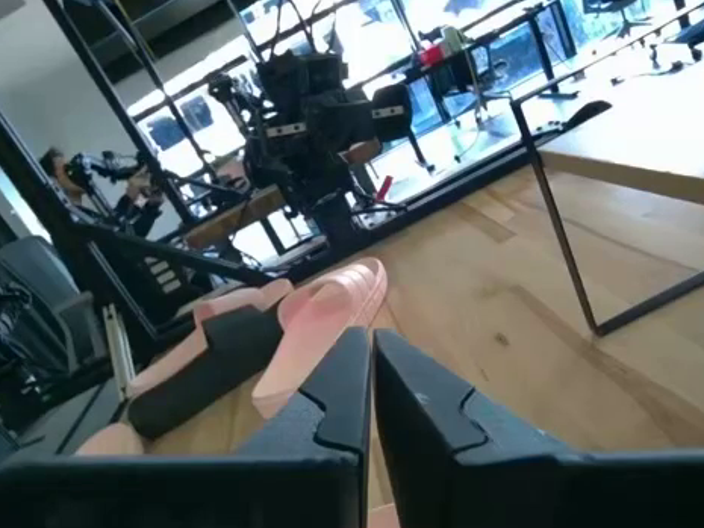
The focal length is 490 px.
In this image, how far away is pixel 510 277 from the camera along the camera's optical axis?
0.480 m

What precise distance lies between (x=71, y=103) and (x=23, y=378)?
3828mm

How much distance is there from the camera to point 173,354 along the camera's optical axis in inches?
23.88

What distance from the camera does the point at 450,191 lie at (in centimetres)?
76.3

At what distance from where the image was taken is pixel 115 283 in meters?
0.715

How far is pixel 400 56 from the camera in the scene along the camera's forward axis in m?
4.810

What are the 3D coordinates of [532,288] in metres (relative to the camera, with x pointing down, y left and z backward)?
(0.022, -0.161, -0.448)

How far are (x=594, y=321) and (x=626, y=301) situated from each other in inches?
1.25

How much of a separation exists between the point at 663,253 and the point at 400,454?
405 millimetres

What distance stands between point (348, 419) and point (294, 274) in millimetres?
711

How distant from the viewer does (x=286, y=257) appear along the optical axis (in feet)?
2.740

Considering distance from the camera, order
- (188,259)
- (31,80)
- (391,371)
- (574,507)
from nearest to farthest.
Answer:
(574,507)
(391,371)
(188,259)
(31,80)

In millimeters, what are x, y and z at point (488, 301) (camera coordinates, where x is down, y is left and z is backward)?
(35, -126, -462)

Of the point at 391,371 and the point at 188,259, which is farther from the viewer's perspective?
the point at 188,259

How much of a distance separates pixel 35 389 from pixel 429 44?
4738mm

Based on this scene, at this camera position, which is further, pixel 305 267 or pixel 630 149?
pixel 305 267

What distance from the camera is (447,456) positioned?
0.064 m

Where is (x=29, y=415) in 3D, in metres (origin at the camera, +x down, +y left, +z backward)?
(0.250, 0.532, -0.789)

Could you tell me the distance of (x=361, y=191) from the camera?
761mm

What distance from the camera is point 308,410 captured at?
0.067 meters

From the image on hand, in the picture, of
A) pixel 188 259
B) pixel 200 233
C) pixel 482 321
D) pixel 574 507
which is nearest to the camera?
pixel 574 507

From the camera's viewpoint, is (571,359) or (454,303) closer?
(571,359)

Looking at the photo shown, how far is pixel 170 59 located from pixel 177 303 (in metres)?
3.755
